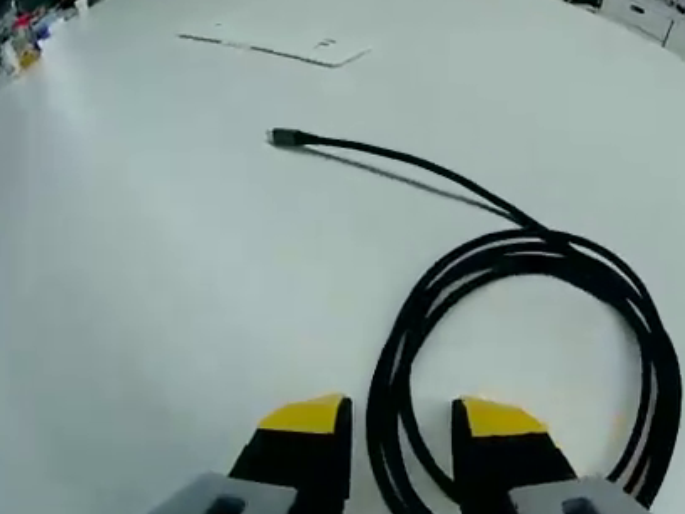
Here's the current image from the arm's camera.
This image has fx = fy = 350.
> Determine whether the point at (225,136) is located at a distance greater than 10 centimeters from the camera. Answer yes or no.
yes
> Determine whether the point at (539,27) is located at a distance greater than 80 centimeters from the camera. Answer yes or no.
no
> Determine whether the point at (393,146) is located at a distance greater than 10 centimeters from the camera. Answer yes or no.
yes
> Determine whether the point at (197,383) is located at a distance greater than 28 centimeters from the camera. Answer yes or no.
no
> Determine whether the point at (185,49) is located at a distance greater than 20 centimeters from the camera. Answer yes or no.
yes
